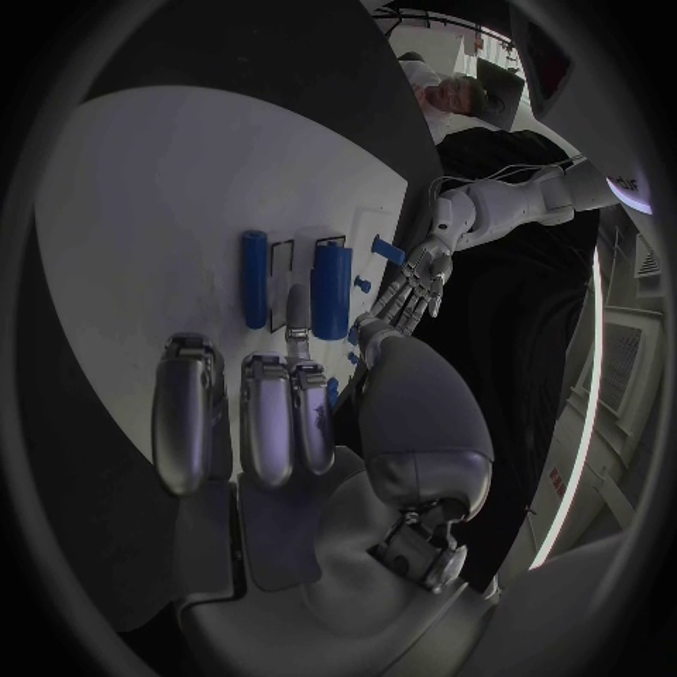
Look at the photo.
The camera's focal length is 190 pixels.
In this image, point column 339, row 244 is behind point column 229, row 368 by roughly 0.020 meters.
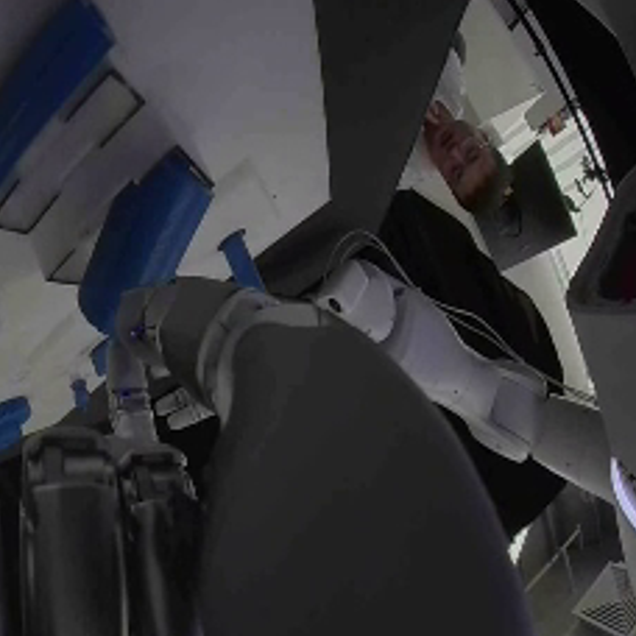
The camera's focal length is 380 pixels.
In this image, point column 26, row 316 is behind point column 59, row 34 by roughly 0.090 meters.
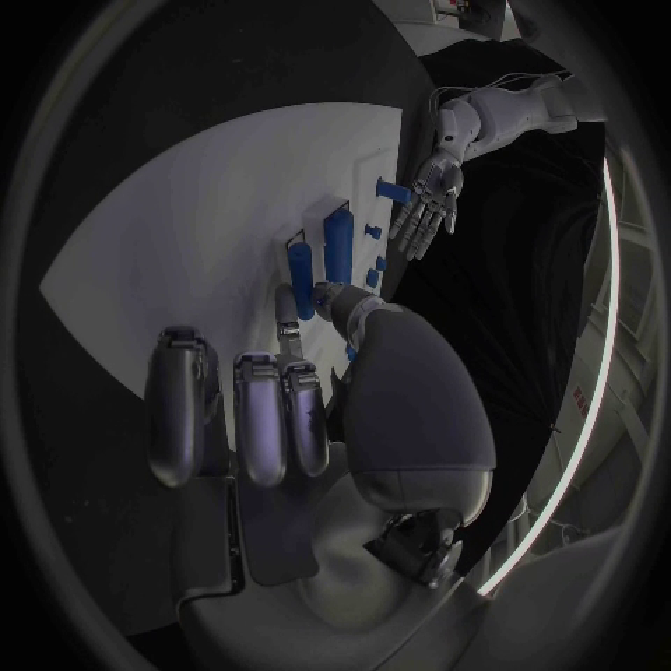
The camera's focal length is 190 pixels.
In this image, point column 337, row 139 is behind point column 213, row 340 by roughly 0.023 meters.
